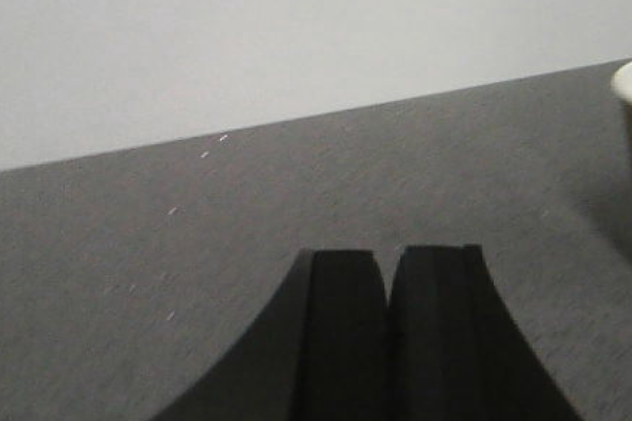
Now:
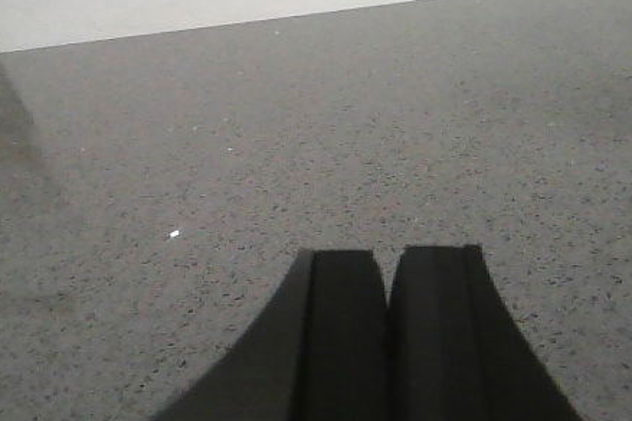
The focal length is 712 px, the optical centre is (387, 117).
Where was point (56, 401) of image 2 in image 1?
out of view
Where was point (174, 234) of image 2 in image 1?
out of view
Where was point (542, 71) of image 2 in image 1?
[464, 206]
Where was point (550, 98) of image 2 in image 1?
hidden
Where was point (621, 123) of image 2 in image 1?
[540, 274]
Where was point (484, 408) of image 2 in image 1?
on the gripper
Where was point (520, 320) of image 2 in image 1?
out of view
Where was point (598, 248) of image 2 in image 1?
out of view
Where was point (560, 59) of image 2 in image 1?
[480, 190]
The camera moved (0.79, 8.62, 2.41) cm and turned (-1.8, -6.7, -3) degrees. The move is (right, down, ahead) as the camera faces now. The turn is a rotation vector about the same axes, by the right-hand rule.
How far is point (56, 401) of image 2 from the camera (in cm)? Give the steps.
Same point in image 1: out of view, so can't triangulate
Estimated depth: about 25.7 cm
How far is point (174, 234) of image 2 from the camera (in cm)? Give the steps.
Same point in image 1: out of view, so can't triangulate
Estimated depth: about 35.3 cm
